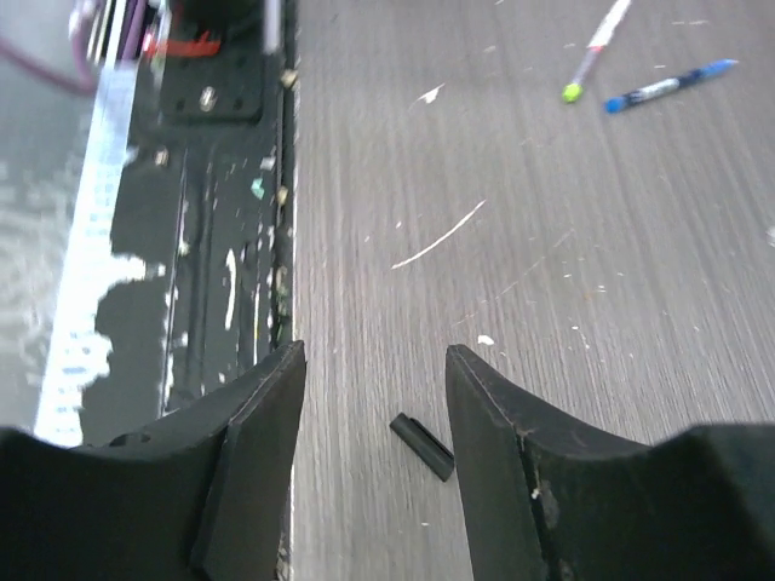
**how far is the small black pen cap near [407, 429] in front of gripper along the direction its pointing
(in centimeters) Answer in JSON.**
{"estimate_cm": 2.8}

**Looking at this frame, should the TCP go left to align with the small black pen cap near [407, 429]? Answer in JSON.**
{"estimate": false}

